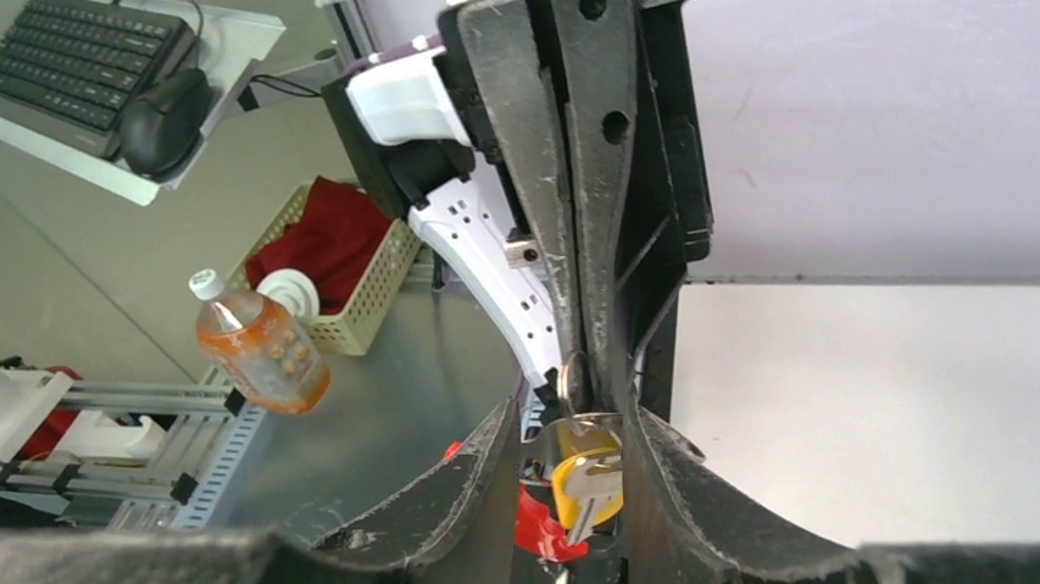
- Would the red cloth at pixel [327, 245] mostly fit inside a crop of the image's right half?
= no
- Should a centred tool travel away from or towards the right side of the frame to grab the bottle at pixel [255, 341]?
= away from
